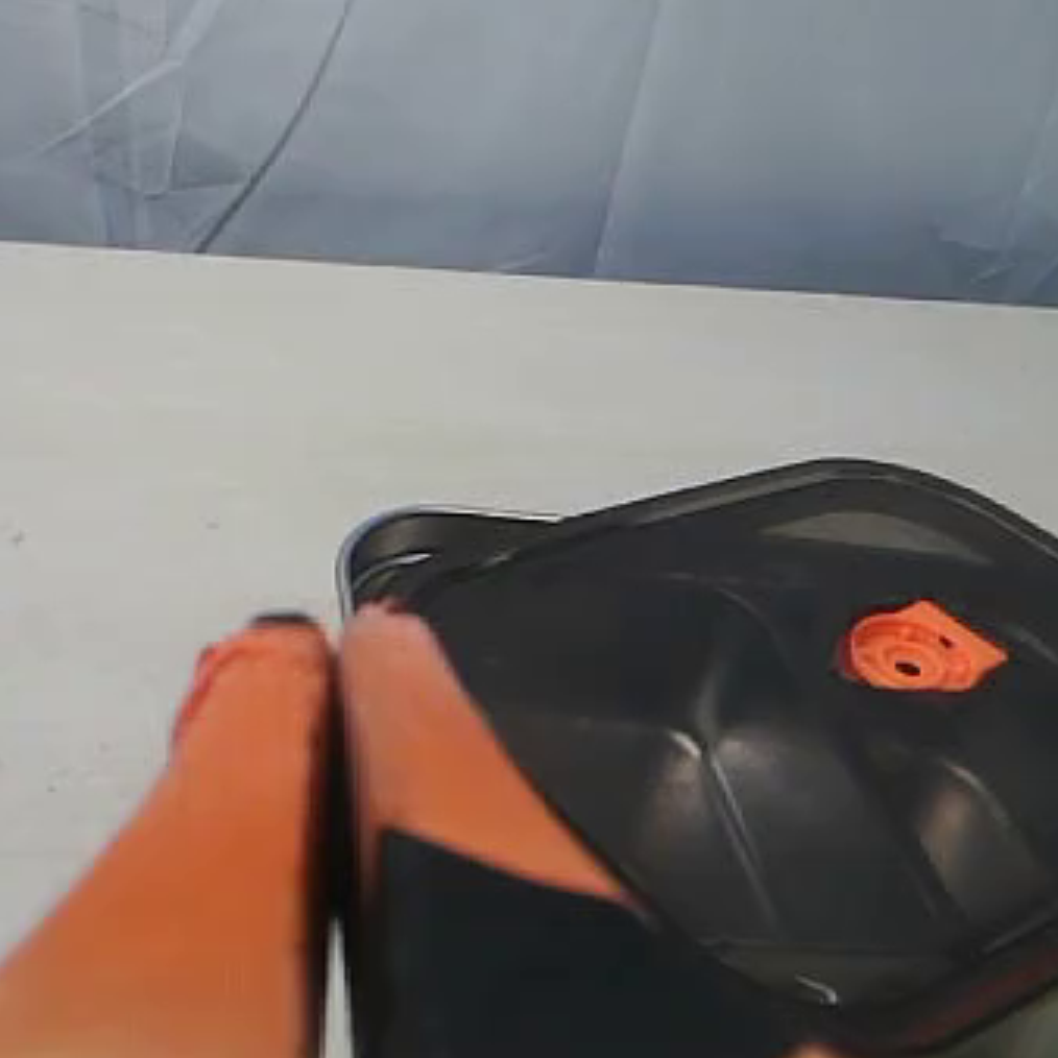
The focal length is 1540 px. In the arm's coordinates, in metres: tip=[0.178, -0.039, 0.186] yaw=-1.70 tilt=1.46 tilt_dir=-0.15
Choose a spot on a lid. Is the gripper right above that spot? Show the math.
Lid: pixel (884, 721)
Spot straight below the gripper: below the image
Offset right in the image: about 0.186 m
Offset up in the image: about 0.224 m
Image right, in the arm's axes = (cos(yaw), sin(yaw)) = (cos(-1.70), sin(-1.70)) = (-0.129, -0.992)
Image up, in the arm's axes = (-sin(yaw), cos(yaw)) = (0.992, -0.129)
Move = offset right * image right + offset up * image up = 0.186 * (-0.129, -0.992) + 0.224 * (0.992, -0.129) = (0.198, -0.213) m
New position = tip + move = (0.178, -0.039) + (0.198, -0.213) = (0.376, -0.252) m
Distance to move = sqrt(0.198^2 + (-0.213)^2) = 0.291 m
Lined up (within 0.02 m)? 0.291 >= 0.02, so no
